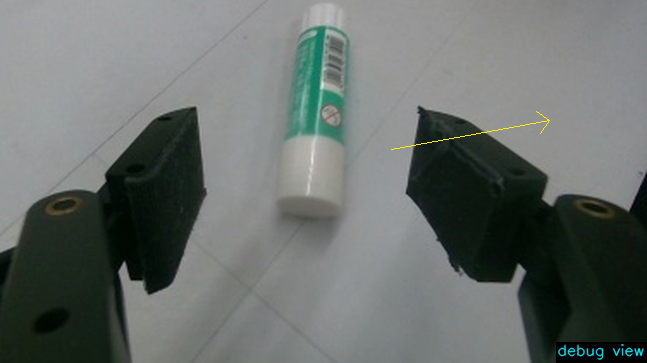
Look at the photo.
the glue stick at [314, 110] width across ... 0.02 meters.
